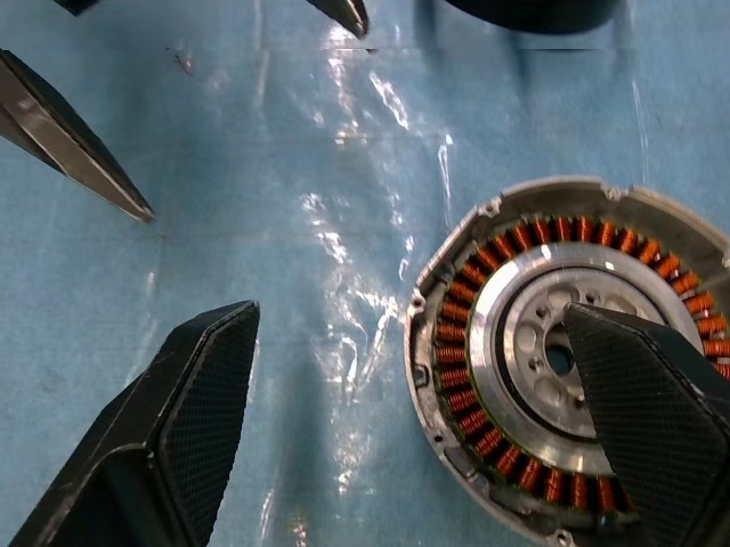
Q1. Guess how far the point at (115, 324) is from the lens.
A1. approx. 15.3 cm

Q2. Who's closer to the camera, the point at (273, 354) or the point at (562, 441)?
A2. the point at (562, 441)

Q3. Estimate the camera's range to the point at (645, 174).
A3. approx. 16.5 cm

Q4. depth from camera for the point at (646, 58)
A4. approx. 18.2 cm

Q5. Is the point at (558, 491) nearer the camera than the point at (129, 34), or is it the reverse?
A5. the point at (558, 491)

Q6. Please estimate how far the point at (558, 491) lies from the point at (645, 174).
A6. approx. 12.1 cm

